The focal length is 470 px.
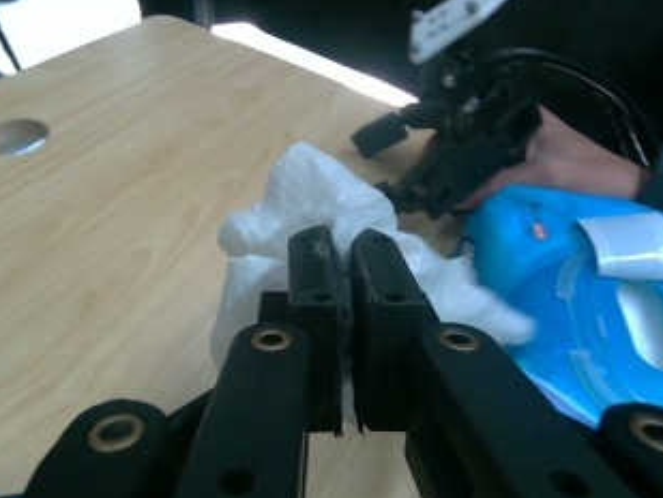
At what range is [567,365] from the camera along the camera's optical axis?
0.201 m

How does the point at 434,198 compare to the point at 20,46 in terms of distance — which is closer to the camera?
the point at 434,198

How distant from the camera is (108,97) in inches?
15.56

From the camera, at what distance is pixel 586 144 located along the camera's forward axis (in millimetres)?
302

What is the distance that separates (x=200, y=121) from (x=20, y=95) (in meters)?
0.160

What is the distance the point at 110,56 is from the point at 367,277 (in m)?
0.463

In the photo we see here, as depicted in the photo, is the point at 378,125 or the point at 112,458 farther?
the point at 378,125

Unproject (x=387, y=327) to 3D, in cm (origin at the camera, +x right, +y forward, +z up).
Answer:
(0.9, 7.8, -1.3)

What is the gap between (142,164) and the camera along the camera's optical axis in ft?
1.129

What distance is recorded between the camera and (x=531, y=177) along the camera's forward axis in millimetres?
287

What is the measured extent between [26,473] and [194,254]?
0.146 meters

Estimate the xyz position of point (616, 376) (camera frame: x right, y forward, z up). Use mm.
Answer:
(115, 197, -52)

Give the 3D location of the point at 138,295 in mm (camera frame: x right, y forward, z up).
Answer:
(-115, 268, -27)

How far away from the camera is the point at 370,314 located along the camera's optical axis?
8.0 cm

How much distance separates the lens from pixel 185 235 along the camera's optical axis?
304 millimetres

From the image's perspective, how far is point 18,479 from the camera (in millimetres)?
195

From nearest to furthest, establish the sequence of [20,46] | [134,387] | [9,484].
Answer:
[9,484] < [134,387] < [20,46]

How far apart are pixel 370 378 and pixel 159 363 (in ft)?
0.632

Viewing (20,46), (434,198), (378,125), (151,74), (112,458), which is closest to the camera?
(112,458)

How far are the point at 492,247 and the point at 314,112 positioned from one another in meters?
0.233

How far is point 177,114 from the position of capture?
1.288 ft

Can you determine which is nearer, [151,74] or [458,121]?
[458,121]

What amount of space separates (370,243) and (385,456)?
0.542 feet
